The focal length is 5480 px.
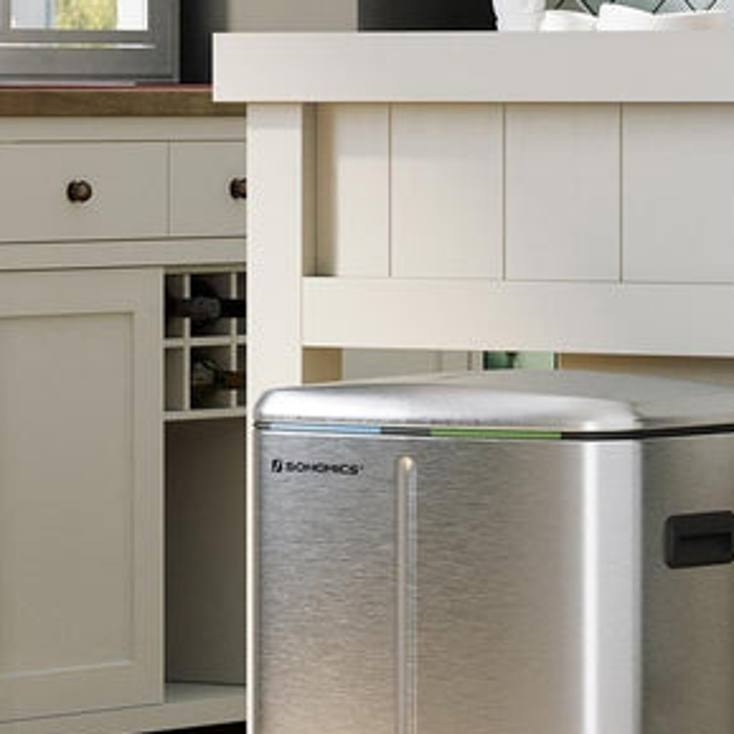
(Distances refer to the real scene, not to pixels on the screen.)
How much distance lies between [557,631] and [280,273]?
811 millimetres

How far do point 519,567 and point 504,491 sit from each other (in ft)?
0.22

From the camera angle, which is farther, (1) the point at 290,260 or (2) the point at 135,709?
(2) the point at 135,709

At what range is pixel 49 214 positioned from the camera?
719cm

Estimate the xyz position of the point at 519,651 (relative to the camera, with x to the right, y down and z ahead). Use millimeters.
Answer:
(132, 247, 4758)

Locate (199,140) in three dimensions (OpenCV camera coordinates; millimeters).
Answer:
(-228, -308, 7459)

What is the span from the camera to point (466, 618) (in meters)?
4.78

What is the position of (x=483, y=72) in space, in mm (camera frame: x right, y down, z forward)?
(111, -281, 5219)

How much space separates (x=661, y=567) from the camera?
476 cm

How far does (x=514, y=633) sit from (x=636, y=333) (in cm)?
52

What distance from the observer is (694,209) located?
5.14 m

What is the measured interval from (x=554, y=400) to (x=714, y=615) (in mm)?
244

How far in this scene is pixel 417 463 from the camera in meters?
4.80

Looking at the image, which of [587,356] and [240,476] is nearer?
[587,356]

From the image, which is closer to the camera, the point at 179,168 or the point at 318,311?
the point at 318,311

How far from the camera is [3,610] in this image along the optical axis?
7193mm

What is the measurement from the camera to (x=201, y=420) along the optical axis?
26.3 feet

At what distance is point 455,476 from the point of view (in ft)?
15.7

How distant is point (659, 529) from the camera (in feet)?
15.6

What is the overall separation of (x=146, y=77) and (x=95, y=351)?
4.18 ft

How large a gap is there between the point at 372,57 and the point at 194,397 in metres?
2.40
